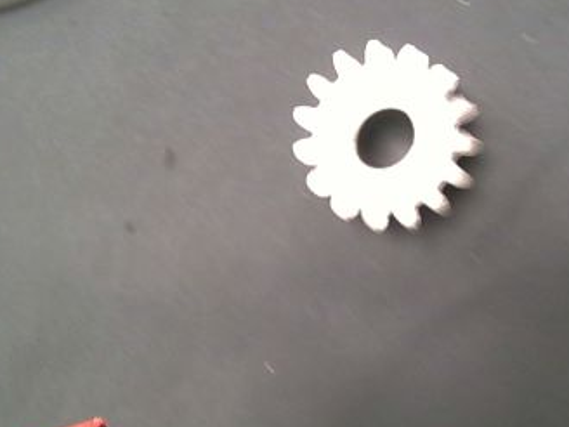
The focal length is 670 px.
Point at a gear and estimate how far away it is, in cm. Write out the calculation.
Position in the image: (401, 82)
Edge pixels: (328, 198), (447, 70)
Size in the image = √((447 − 328)² + (198 − 70)²) = 175 px
Physical size ≈ 3.9 cm
Depth = focal length × physical size ÷ size in the image = 670 × 3.9 ÷ 175 = 14.9 cm
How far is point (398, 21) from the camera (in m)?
0.17
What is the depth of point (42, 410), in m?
0.20
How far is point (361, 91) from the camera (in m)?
0.15
